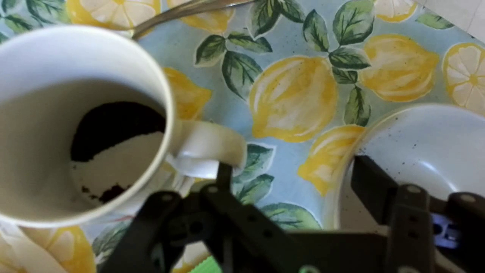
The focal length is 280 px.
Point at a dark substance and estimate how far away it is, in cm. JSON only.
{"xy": [116, 121], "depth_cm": 19.5}
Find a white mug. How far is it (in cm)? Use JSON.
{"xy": [64, 61], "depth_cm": 13.3}
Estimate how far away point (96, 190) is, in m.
0.187
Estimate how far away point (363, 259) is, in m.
0.084
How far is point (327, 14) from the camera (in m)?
0.258
